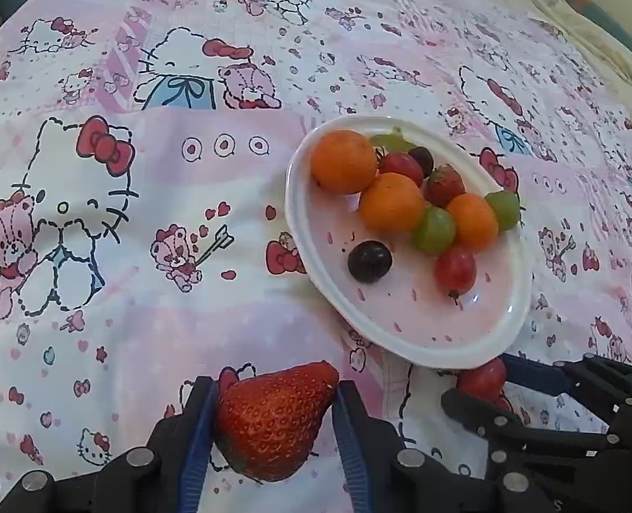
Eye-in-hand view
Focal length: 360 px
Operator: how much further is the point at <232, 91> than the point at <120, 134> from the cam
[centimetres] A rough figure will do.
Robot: About 4 cm.
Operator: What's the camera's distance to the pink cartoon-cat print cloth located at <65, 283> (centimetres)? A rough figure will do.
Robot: The depth is 16 cm.
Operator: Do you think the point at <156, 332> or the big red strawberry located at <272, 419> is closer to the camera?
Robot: Going with the big red strawberry located at <272, 419>.
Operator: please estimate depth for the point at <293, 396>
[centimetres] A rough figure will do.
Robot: Roughly 10 cm from the viewpoint.
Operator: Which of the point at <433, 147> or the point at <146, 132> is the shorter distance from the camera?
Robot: The point at <146, 132> is nearer.
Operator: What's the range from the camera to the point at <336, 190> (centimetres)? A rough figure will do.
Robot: About 23 cm from the camera.
